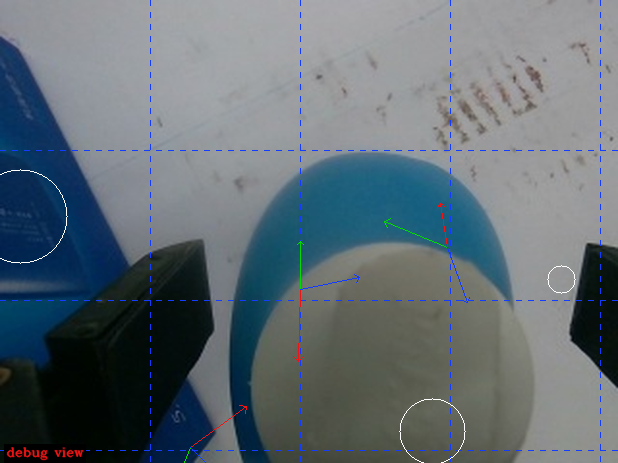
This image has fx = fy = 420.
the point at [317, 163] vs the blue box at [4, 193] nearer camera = the blue box at [4, 193]
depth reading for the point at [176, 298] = 0.086m
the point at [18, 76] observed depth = 0.235m
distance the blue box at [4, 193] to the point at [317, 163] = 0.141m
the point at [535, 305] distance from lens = 0.226m
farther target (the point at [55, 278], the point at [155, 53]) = the point at [155, 53]
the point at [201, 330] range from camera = 0.099m
